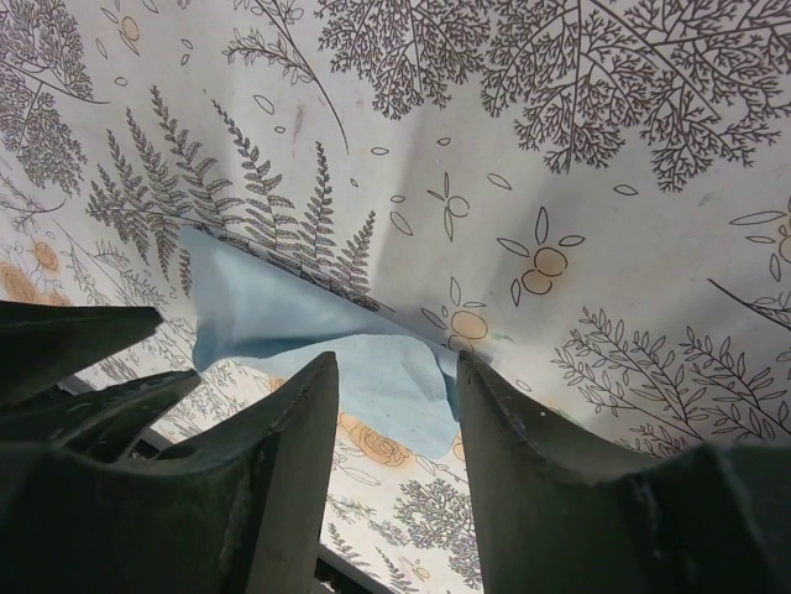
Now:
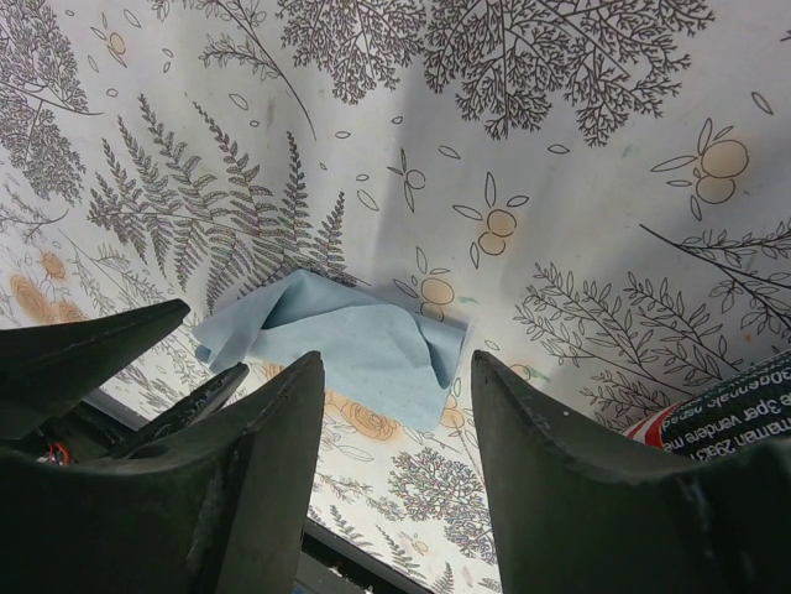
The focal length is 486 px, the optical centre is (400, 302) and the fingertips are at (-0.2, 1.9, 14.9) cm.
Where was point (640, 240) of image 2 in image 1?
[706, 295]
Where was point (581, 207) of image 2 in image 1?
[643, 254]
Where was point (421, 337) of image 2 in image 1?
[438, 370]
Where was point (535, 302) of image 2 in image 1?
[578, 347]
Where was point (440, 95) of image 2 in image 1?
[496, 119]
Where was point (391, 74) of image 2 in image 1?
[442, 91]
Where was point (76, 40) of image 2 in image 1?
[83, 20]
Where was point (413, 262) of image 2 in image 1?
[445, 293]
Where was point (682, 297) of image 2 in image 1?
[745, 358]
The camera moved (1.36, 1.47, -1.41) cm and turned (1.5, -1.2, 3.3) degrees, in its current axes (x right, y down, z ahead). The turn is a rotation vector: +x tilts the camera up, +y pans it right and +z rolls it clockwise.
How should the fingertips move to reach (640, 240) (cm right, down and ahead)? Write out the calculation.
Match in image 1: (706, 295)
Lens distortion: small
With the camera's turn undone = (706, 295) rotated by (-1.5, 1.2, -3.3) degrees = (720, 290)
Shift in x = 720 - 640 = 80 px
Pixels from centre = 720 - 400 = 320 px
Depth = (focal length × move right - pixels from centre × move ahead) / shift = (486 × 1.36 - 320 × (-1.41)) / 80 = (660.96 - (-451.2)) / 80 = 1112.16 / 80 = 13.9 cm
Right of the camera = (x - centre x) × depth / focal length = (640 - 400) × 13.9 / 486 = 6.9 cm
Down from the camera = (y - centre y) × depth / focal length = (240 - 302) × 13.9 / 486 = -1.8 cm
From the fingertips = (right, down, depth) - fingertips = (6.9, -1.8, 13.9) - (-0.2, 1.9, 14.9) = (7.1, -3.7, -1.0) cm
Between the fingers? no
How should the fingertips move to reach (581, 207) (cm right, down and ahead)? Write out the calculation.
Match in image 1: (643, 254)
Lens distortion: small
With the camera's turn undone = (643, 254) rotated by (-1.5, 1.2, -3.3) degrees = (652, 252)
Shift in x = 652 - 581 = 71 px
Pixels from centre = 652 - 400 = 252 px
Depth = (focal length × move right - pixels from centre × move ahead) / shift = (486 × 1.36 - 252 × (-1.41)) / 71 = (660.96 - (-355.32)) / 71 = 1016.28 / 71 = 14.3 cm
Right of the camera = (x - centre x) × depth / focal length = (581 - 400) × 14.3 / 486 = 5.3 cm
Down from the camera = (y - centre y) × depth / focal length = (207 - 302) × 14.3 / 486 = -2.8 cm
From the fingertips = (right, down, depth) - fingertips = (5.3, -2.8, 14.3) - (-0.2, 1.9, 14.9) = (5.5, -4.7, -0.6) cm
Between the fingers? no
